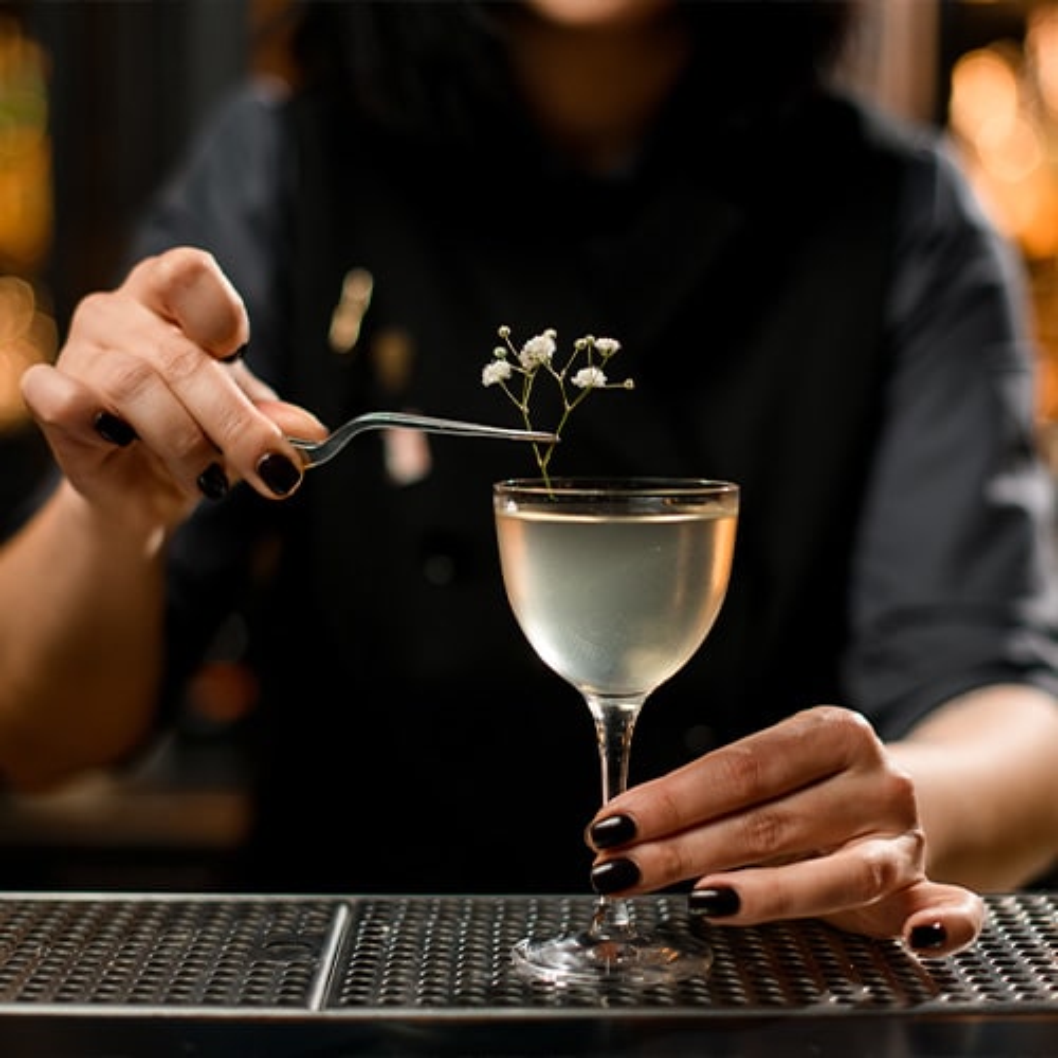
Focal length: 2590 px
The actual distance between the cocktail glass near (x=616, y=648) and the spot at pixel (x=517, y=906) is close to 112 mm.
Measured from the camera, the cocktail glass near (x=616, y=648) is 780 mm away.
The segment joining the spot at pixel (x=984, y=716) and the spot at pixel (x=572, y=633) has a length of 328 mm.
Comparing the spot at pixel (x=984, y=716) with the spot at pixel (x=70, y=388), the nearer to the camera is the spot at pixel (x=70, y=388).
In this image, the depth of the spot at pixel (x=572, y=633) is roughly 781 mm.
The distance between the camera and the spot at pixel (x=517, y=906) comes out to 844 mm.
